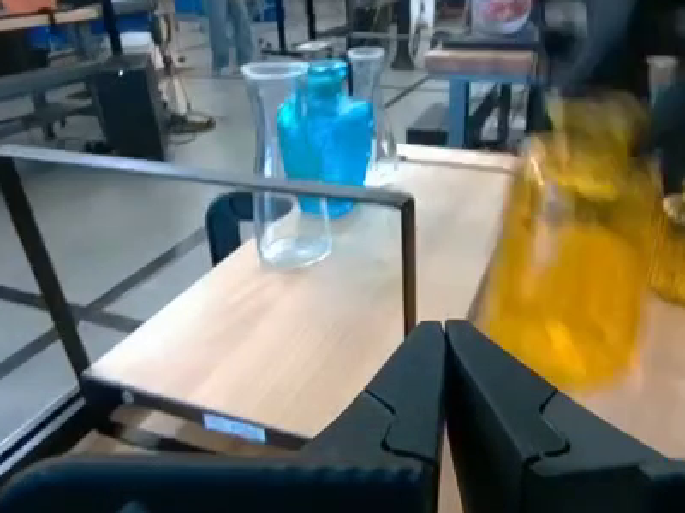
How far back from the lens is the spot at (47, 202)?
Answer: The spot at (47, 202) lies at roughly 3007 millimetres from the camera.
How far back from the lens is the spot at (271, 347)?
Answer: The spot at (271, 347) lies at roughly 349 millimetres from the camera.
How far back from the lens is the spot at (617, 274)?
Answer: The spot at (617, 274) lies at roughly 195 millimetres from the camera.
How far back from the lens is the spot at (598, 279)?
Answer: The spot at (598, 279) lies at roughly 195 millimetres from the camera.
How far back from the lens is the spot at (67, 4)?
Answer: The spot at (67, 4) lies at roughly 3711 millimetres from the camera.
